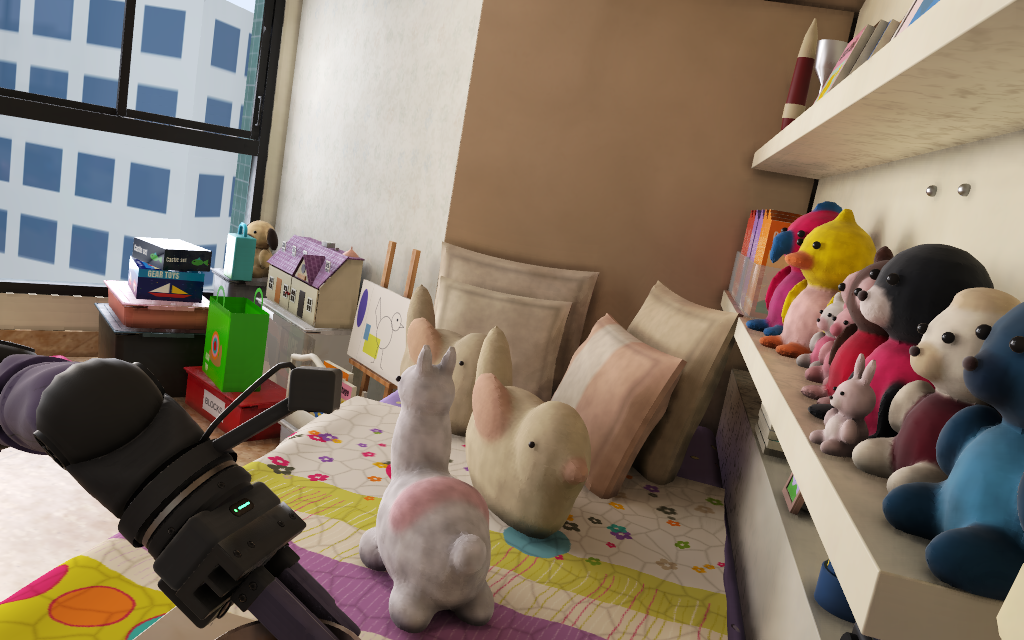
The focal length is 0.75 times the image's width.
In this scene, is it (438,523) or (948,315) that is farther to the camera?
(438,523)

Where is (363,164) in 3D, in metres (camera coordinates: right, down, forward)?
(-0.654, -0.685, 3.431)

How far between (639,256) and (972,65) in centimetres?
178.2

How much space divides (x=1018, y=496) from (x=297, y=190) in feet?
12.670

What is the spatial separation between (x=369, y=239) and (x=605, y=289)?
4.230 ft

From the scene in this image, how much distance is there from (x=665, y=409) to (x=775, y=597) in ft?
1.969

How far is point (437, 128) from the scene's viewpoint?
2.961 metres

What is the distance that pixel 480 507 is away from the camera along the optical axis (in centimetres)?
114.7

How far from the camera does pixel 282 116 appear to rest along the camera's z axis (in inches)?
161.60

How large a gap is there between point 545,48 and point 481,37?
21.0cm

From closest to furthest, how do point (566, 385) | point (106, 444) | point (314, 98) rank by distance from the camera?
point (106, 444)
point (566, 385)
point (314, 98)

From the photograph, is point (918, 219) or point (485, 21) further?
point (485, 21)

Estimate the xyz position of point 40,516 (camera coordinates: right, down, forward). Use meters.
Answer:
(-1.382, 0.576, 2.283)

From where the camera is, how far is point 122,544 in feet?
3.819

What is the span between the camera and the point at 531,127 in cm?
247.2

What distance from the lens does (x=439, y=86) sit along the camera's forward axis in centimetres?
295.9

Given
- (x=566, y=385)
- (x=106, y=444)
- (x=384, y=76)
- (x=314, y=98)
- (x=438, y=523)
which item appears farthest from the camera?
(x=314, y=98)

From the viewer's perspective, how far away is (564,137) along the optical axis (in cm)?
245.4

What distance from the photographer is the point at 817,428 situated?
873mm

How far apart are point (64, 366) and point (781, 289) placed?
1362mm

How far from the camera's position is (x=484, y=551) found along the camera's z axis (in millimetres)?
1053

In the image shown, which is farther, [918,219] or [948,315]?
[918,219]

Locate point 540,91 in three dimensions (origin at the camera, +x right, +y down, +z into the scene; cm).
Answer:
(9.0, -71.9, 245.1)
